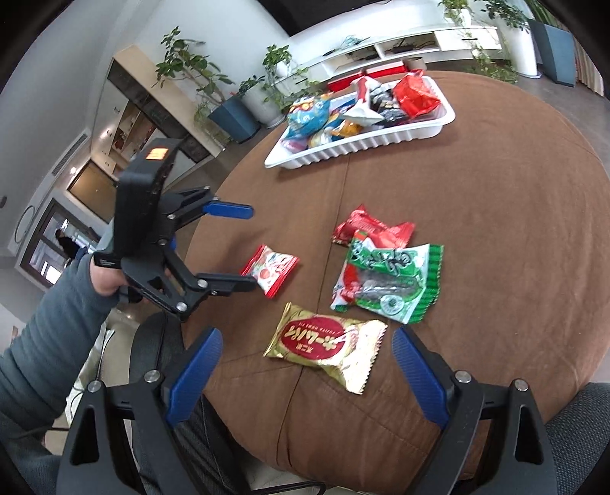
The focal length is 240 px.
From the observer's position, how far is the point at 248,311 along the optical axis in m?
0.235

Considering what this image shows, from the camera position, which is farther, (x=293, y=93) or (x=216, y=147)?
(x=216, y=147)

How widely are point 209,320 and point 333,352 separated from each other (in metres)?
0.179

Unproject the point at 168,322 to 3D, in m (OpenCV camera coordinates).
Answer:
(-0.200, 0.086, 0.291)

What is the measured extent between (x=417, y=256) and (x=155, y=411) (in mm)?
166

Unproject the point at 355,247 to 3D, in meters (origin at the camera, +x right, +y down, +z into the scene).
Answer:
(0.037, -0.012, 0.169)

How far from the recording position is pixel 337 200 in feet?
0.817

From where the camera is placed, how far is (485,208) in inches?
5.92

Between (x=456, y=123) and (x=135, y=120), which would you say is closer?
(x=456, y=123)

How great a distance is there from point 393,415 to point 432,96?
34.8cm

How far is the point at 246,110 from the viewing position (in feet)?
7.119

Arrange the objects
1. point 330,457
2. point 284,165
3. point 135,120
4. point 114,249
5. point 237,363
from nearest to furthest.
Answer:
point 330,457 < point 114,249 < point 237,363 < point 284,165 < point 135,120

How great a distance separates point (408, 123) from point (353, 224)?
0.608 feet

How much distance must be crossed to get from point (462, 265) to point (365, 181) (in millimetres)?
144

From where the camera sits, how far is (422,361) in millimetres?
77

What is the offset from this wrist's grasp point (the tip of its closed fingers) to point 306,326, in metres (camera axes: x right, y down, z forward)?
(-0.001, 0.011, 0.040)

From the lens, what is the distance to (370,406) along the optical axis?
0.419 feet

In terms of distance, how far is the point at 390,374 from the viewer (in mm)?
133

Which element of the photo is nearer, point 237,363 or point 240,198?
point 237,363

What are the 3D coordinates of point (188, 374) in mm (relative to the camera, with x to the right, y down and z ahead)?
(-44, 42, 72)

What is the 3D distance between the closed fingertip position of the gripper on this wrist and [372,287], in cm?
6.0

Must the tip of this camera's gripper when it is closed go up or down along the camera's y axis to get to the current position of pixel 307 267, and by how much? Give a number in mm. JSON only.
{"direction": "up", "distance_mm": 32}

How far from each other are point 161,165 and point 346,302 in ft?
0.543

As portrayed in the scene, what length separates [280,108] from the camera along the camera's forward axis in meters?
1.996

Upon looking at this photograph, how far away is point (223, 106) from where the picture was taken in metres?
1.986

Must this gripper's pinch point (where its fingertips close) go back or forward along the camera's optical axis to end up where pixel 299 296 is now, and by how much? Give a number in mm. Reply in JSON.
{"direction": "forward", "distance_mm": 80}

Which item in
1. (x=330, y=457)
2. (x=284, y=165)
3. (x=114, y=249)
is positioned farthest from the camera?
(x=284, y=165)
